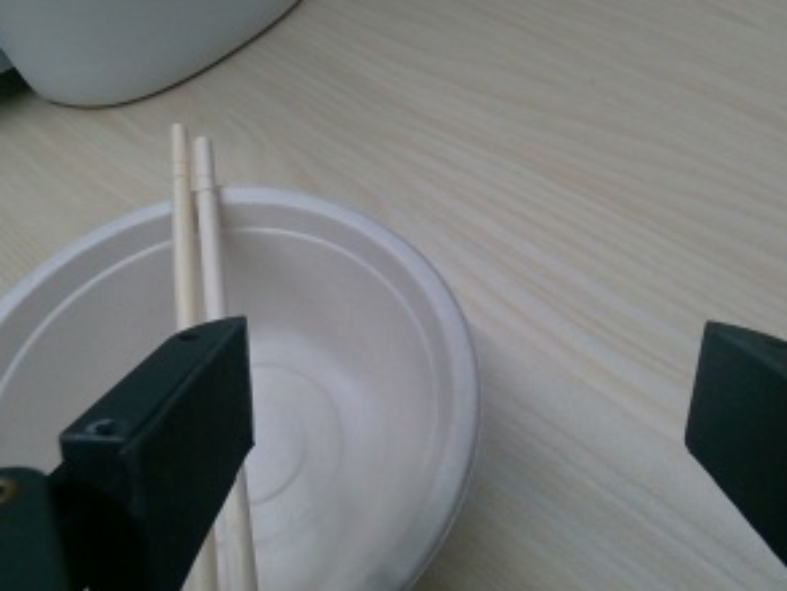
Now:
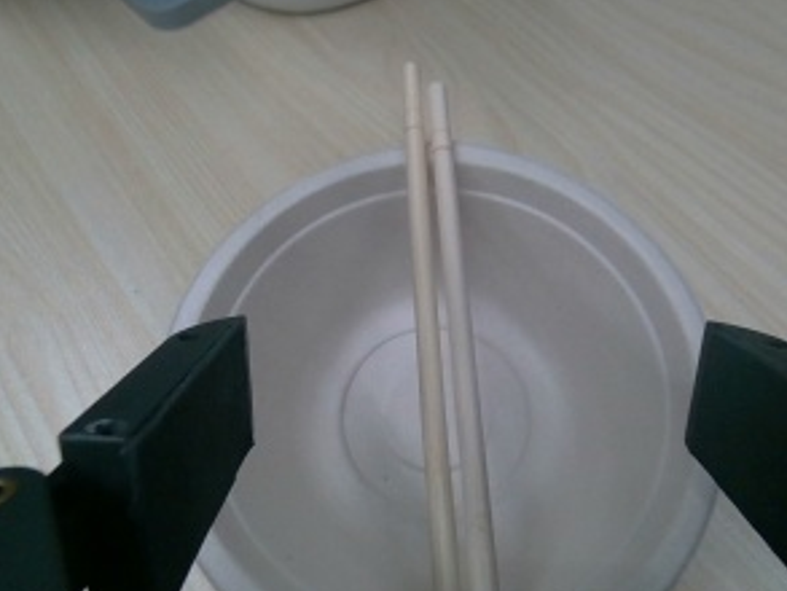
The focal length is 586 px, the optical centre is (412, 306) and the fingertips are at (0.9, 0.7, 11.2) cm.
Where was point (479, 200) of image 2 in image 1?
[253, 234]
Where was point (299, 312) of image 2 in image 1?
[87, 374]
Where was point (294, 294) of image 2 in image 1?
[78, 355]
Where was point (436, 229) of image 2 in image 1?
[200, 265]
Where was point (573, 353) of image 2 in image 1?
[370, 364]
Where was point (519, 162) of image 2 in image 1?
[283, 194]
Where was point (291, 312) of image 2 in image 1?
[77, 375]
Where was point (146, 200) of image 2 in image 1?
out of view
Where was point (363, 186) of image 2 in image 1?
[144, 237]
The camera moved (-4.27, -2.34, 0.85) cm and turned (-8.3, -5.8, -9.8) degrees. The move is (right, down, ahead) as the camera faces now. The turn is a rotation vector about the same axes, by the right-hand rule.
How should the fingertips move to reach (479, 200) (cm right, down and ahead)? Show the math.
Match in image 1: (253, 234)
Lens distortion: small
With the camera's turn undone = (253, 234) rotated by (8.3, 5.8, 9.8) degrees = (333, 127)
Parallax in x = 333 - 479 = -146 px
Pixels from centre = 333 - 412 = -79 px
Depth = (focal length * move right - pixels from centre * move ahead) / parallax = (586 * (-4.27) - (-79) * 0.85) / (-146) = (-2502.22 - (-67.15)) / (-146) = -2435.07 / (-146) = 16.7 cm
Right of the camera = (x - centre x) * depth / focal length = (479 - 412) * 16.7 / 586 = 1.9 cm
Down from the camera = (y - centre y) * depth / focal length = (200 - 306) * 16.7 / 586 = -3.0 cm
From the fingertips = (right, down, depth) - fingertips = (1.9, -3.0, 16.7) - (0.9, 0.7, 11.2) = (1.0, -3.7, 5.5) cm
Between the fingers? no
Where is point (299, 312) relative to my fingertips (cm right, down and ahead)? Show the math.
Match in image 1: (87, 374)
Lens distortion: small
With the camera's turn undone = (87, 374) rotated by (8.3, 5.8, 9.8) degrees = (161, 239)
Parallax in x = 161 - 299 = -138 px
Pixels from centre = 161 - 412 = -251 px
Depth = (focal length * move right - pixels from centre * move ahead) / parallax = (586 * (-4.27) - (-251) * 0.85) / (-138) = (-2502.22 - (-213.35)) / (-138) = -2288.87 / (-138) = 16.6 cm
Right of the camera = (x - centre x) * depth / focal length = (299 - 412) * 16.6 / 586 = -3.2 cm
Down from the camera = (y - centre y) * depth / focal length = (312 - 306) * 16.6 / 586 = 0.2 cm
From the fingertips = (right, down, depth) - fingertips = (-3.2, 0.2, 16.6) - (0.9, 0.7, 11.2) = (-4.1, -0.5, 5.4) cm
Between the fingers? no
